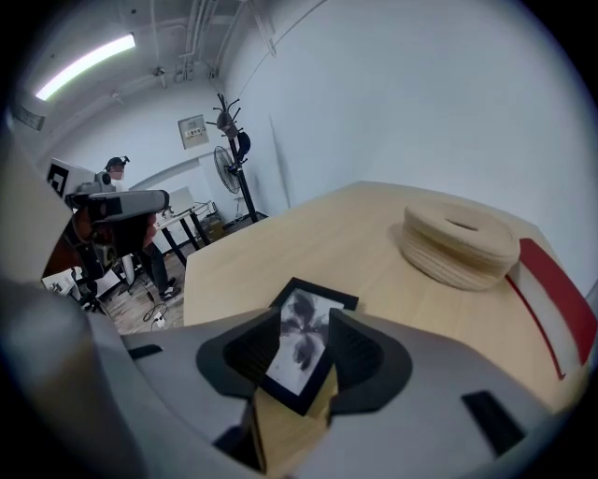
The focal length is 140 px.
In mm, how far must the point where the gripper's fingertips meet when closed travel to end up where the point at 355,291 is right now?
137

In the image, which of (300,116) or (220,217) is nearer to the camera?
(300,116)

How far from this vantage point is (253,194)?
2.60 meters

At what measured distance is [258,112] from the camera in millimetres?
1281

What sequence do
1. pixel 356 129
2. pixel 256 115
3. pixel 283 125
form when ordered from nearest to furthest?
pixel 356 129 → pixel 283 125 → pixel 256 115

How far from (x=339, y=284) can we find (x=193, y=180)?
293.0 cm

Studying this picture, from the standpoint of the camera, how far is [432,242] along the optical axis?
16.6cm

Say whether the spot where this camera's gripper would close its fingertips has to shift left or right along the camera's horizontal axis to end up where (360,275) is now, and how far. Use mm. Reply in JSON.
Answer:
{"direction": "right", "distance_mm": 108}

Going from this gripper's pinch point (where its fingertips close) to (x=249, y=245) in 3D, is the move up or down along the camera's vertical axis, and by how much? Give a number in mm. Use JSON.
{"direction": "up", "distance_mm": 39}

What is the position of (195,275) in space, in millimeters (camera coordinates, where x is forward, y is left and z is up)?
(310, 275, -90)

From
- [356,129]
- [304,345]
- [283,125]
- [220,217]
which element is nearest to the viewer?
[304,345]

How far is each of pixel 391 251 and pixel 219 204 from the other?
2911mm

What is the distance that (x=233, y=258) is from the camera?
347 millimetres

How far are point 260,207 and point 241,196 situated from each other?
18.87 inches

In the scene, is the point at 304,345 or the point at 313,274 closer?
the point at 304,345

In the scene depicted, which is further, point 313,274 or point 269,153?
point 269,153

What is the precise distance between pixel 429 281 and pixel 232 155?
108.09 inches

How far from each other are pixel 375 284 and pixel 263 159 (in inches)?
77.21

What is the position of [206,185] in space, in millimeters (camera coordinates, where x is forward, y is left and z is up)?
(2203, 1737, 1008)

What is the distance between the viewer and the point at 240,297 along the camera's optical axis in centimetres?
23.5

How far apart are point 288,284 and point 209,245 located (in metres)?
0.37

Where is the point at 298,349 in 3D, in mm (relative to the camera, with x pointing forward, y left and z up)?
(141, 4, -127)

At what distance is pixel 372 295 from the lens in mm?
193

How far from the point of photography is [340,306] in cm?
17.8

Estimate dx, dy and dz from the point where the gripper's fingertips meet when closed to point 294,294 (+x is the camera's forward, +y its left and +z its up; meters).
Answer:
(0.105, 0.004, -0.030)

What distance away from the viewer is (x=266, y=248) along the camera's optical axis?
0.36 metres

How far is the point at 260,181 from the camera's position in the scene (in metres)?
2.11
